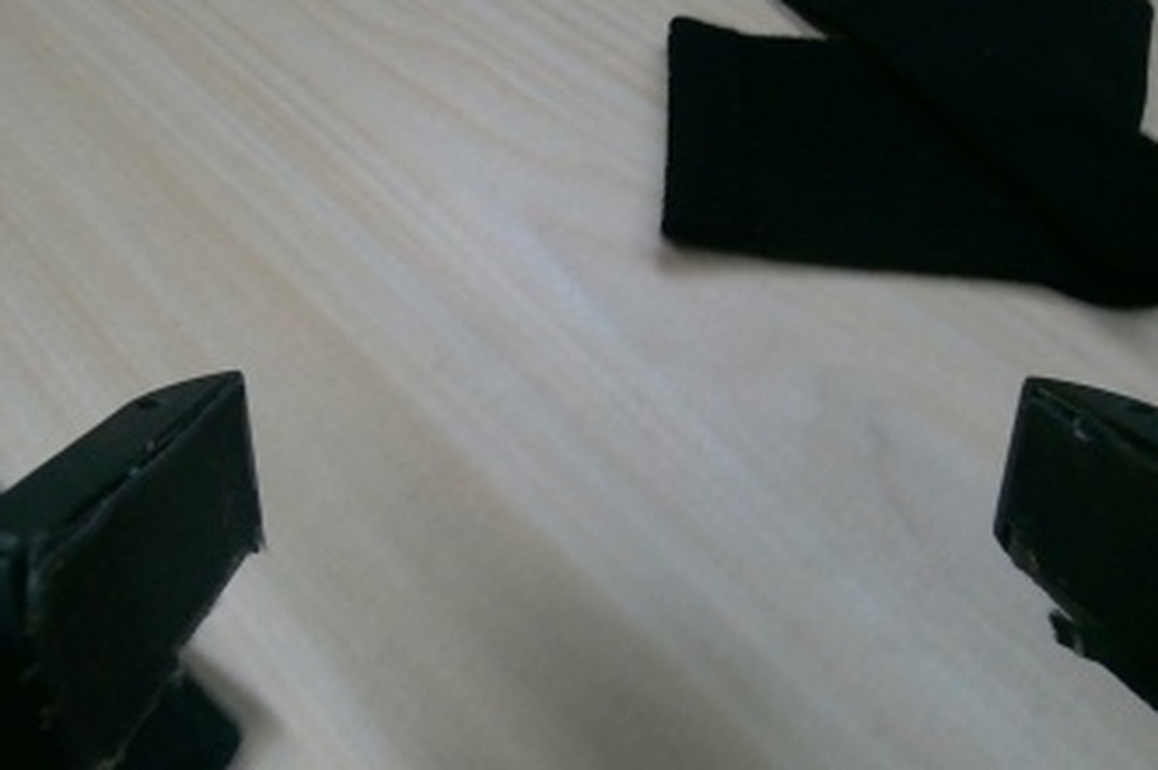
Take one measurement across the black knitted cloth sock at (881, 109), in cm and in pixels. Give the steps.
Actual size ≈ 12.2 cm
Opposite edges: (673, 100), (1138, 122)
Size in pixels = √((1138 - 673)² + (122 - 100)²) = 466 px
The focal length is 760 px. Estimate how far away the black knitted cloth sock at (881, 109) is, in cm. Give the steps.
Distance = focal length · actual size / size in pixels = 760 · 12.2 / 466 = 19.9 cm
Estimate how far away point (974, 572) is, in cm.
14.9
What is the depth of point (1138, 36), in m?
0.21
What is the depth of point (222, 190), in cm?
19.5
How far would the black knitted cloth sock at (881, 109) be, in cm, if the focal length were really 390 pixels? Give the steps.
Distance = focal length · actual size / size in pixels = 390 · 12.2 / 466 = 10.2 cm
